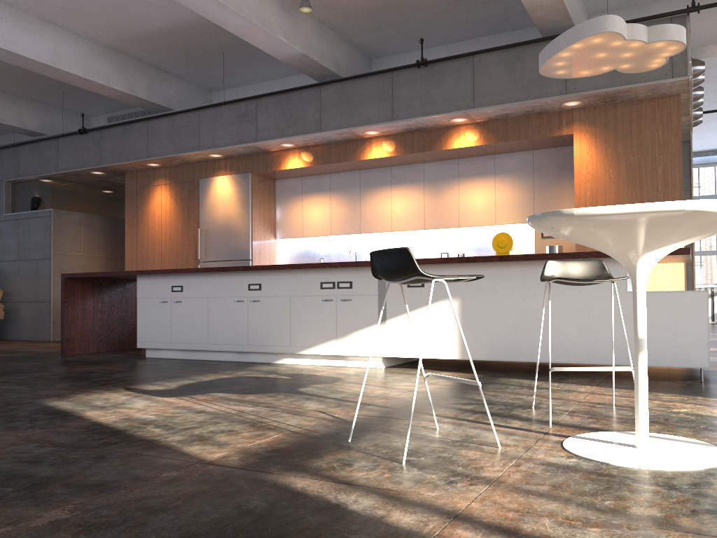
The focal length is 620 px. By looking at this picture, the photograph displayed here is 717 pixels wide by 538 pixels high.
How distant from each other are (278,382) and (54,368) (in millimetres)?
2562

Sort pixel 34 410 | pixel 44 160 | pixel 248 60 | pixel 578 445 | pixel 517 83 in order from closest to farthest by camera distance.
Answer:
pixel 578 445 < pixel 34 410 < pixel 517 83 < pixel 248 60 < pixel 44 160

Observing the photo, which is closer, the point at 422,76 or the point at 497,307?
the point at 497,307

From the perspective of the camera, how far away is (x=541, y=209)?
7.57m

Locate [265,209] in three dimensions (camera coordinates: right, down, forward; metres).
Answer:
(-1.76, -1.08, 9.14)

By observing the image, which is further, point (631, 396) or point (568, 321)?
point (568, 321)

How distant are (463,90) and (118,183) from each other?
22.5ft

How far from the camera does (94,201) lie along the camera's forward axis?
1100 cm

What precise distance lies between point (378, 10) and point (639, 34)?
3.31m

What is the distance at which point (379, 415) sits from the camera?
3.32 metres

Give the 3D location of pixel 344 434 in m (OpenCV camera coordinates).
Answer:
(-0.18, 0.70, 2.85)

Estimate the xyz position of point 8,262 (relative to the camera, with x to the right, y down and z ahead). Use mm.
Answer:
(-6413, -344, 10551)

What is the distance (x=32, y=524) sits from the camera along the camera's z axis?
68.4 inches

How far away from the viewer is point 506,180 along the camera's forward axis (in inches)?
306

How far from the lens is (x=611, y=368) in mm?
3059

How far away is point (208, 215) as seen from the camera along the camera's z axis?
30.0 feet

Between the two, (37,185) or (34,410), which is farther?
(37,185)

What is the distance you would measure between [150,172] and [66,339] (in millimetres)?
3441

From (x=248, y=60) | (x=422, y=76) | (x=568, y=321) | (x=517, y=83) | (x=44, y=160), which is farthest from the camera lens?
(x=44, y=160)

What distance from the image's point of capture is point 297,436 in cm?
282

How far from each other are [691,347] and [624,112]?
320cm

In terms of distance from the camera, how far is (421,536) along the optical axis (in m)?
1.62

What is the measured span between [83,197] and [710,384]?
1018cm
